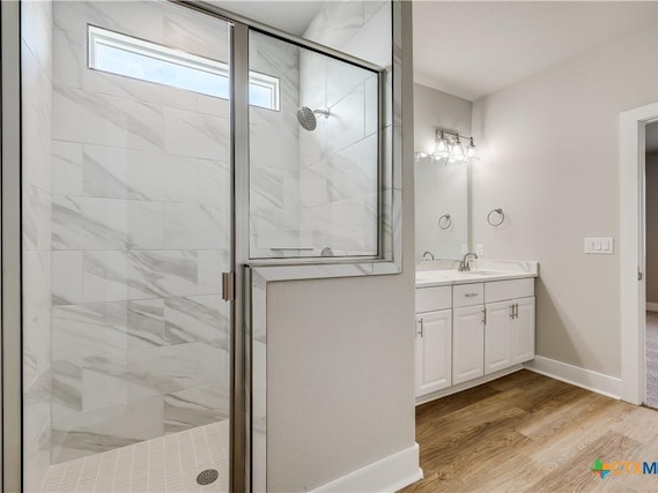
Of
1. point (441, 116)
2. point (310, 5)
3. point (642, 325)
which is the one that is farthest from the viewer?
point (441, 116)

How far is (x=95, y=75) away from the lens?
1.72 m

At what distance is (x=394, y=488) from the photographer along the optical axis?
1.51m

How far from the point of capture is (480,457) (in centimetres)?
173

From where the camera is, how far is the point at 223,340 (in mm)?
2069

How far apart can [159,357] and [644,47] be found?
3.66 metres

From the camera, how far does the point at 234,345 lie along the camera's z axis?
1204 mm

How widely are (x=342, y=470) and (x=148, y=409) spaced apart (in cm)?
117

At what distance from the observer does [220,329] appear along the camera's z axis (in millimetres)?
2062

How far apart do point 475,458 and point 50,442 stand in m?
2.12

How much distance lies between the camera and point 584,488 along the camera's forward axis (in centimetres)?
153

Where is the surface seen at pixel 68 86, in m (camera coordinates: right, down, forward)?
(-1.31, -0.81, 1.65)

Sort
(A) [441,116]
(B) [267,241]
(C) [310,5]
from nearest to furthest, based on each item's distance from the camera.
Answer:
(B) [267,241] < (C) [310,5] < (A) [441,116]

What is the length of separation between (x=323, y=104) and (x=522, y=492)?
6.20 ft

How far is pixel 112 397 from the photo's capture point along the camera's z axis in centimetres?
177

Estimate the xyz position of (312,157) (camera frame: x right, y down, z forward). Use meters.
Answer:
(-0.07, -0.38, 1.43)

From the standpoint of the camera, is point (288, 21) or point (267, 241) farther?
point (288, 21)

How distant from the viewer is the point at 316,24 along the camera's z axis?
6.46ft

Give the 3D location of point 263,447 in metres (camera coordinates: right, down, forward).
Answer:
(-0.24, 0.74, 1.22)

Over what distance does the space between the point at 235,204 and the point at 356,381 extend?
2.93 ft

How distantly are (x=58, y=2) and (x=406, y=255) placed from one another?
2135 mm

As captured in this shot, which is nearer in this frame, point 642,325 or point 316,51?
point 316,51
